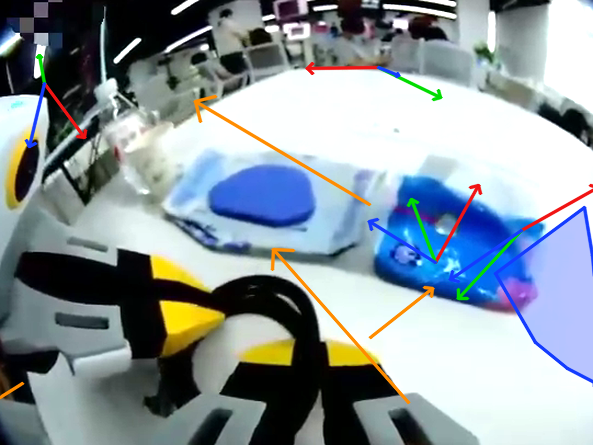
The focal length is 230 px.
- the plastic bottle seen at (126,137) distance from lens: 22 centimeters
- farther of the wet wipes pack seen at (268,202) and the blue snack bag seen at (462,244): the wet wipes pack
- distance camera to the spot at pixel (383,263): 14 centimeters
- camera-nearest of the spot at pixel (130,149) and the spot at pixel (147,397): the spot at pixel (147,397)
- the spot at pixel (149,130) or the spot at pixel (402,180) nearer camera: the spot at pixel (402,180)
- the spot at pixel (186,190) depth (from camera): 24 centimeters
